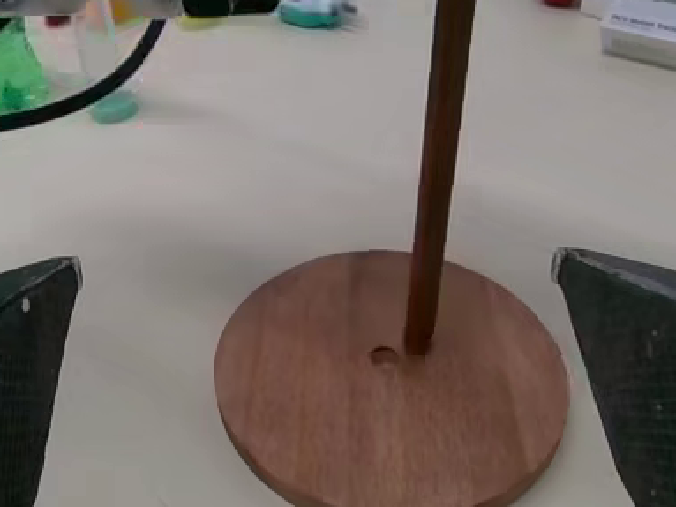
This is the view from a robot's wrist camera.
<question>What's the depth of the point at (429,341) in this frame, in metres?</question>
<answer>0.292 m</answer>
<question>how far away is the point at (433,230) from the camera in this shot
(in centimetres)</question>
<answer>25.3 cm</answer>
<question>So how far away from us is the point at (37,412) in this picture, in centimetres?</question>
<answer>8.0 cm</answer>
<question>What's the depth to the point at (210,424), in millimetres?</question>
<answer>275 mm</answer>
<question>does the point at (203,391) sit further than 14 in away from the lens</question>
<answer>No</answer>
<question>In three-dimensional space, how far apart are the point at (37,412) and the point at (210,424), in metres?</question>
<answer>0.201 m</answer>
